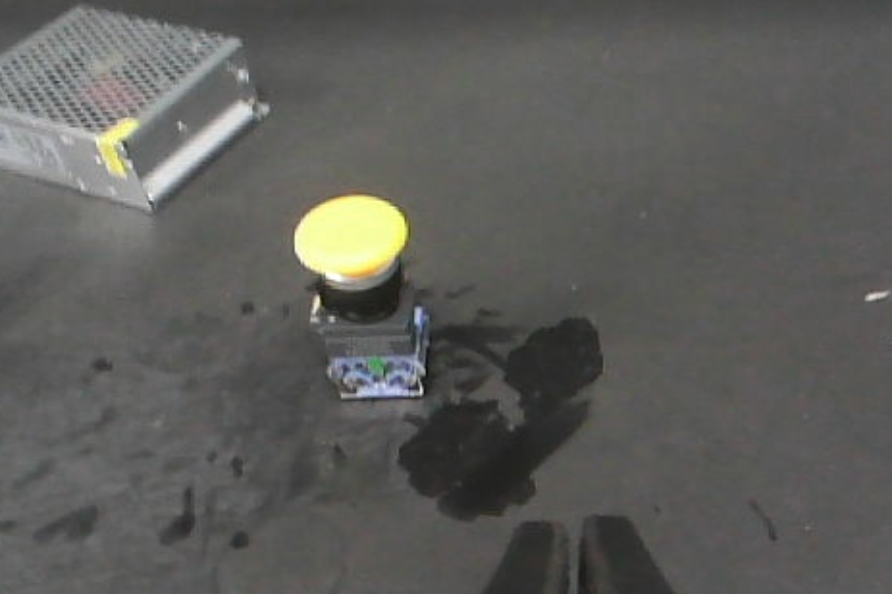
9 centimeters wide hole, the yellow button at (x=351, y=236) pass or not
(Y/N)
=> Y.
